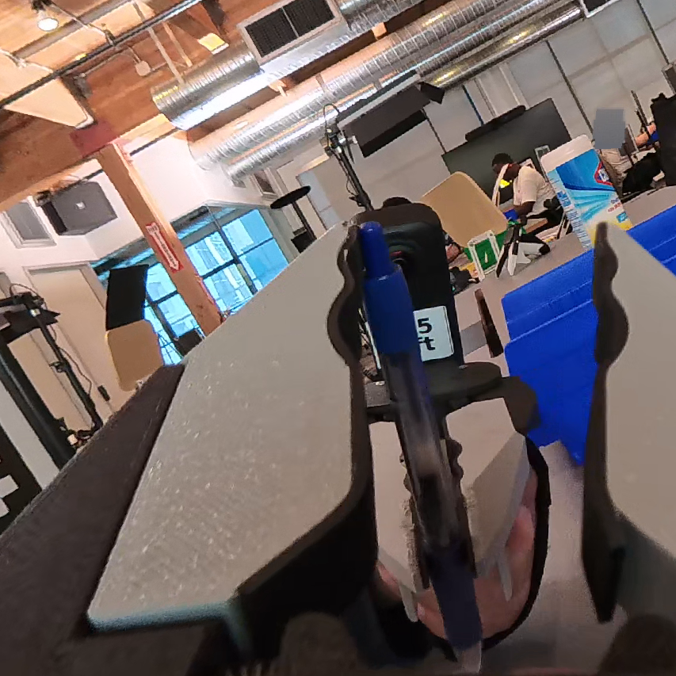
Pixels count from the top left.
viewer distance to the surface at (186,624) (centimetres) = 6.8
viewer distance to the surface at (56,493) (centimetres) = 8.3
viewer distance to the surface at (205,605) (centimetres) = 6.9
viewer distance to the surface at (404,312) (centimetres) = 14.6
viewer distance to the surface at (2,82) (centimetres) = 457.5
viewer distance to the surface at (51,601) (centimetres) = 7.2
